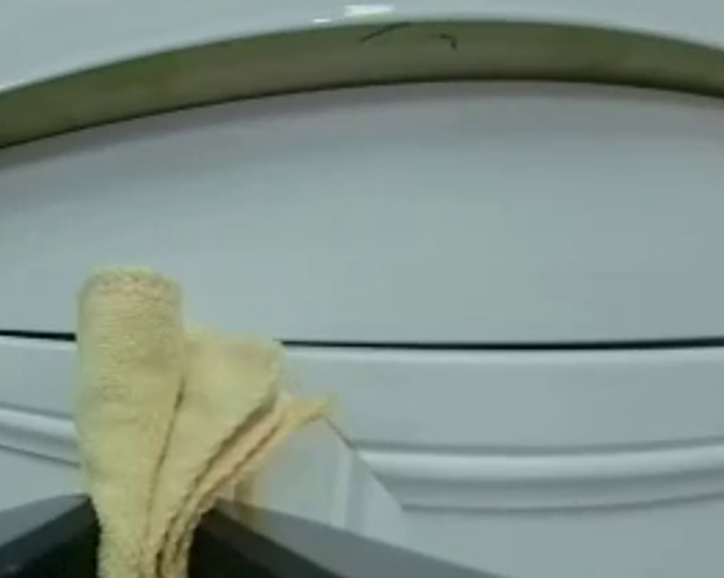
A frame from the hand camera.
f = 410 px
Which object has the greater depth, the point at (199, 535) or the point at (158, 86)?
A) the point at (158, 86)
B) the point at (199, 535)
A
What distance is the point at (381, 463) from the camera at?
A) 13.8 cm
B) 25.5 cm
A
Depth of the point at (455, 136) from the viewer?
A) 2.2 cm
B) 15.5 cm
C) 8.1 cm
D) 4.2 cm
B
